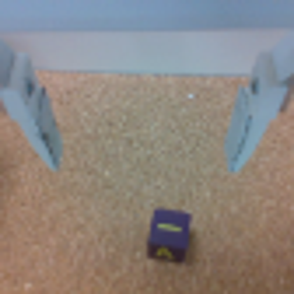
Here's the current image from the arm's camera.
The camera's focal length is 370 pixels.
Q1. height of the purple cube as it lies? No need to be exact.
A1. 0.04 metres.

